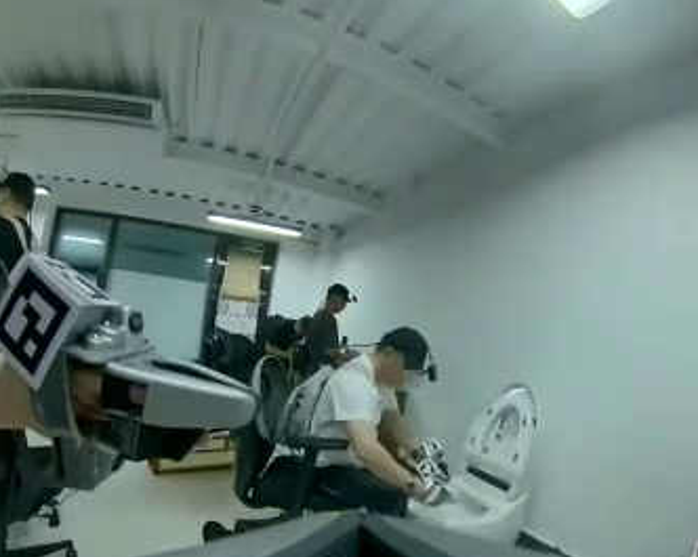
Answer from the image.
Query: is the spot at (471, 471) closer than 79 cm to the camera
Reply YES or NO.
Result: NO.
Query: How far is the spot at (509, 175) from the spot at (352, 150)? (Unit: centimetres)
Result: 151.6
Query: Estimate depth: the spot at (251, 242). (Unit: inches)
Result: 172.7
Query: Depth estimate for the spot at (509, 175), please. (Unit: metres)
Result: 2.181
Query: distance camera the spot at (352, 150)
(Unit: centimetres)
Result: 308.4
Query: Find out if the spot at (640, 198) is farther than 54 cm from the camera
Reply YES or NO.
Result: YES.
